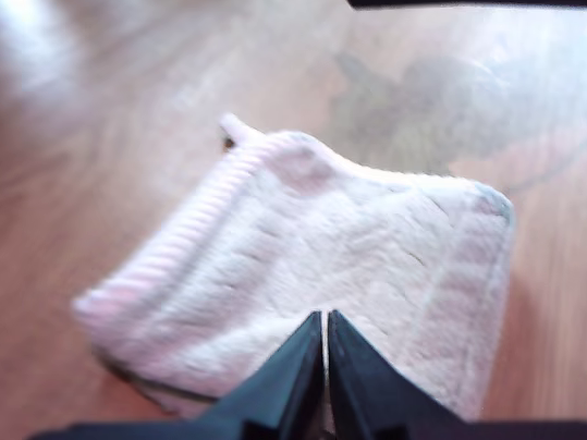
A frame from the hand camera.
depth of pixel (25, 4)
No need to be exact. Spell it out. thirty-eight centimetres
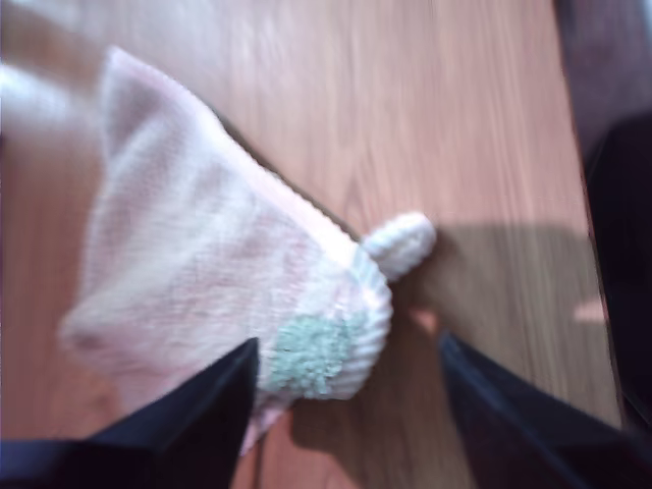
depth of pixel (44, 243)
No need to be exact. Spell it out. thirty-four centimetres
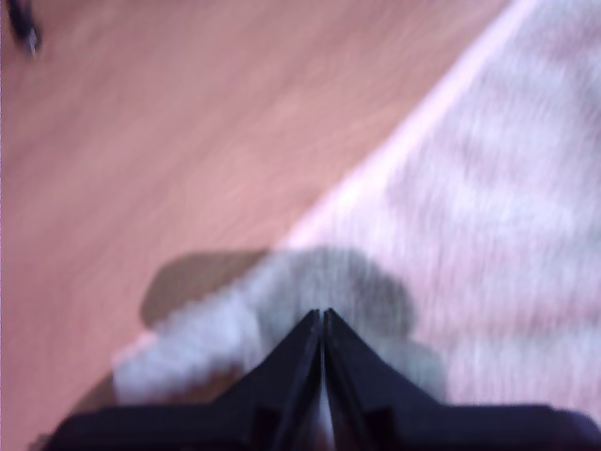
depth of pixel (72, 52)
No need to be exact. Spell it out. twenty-one centimetres
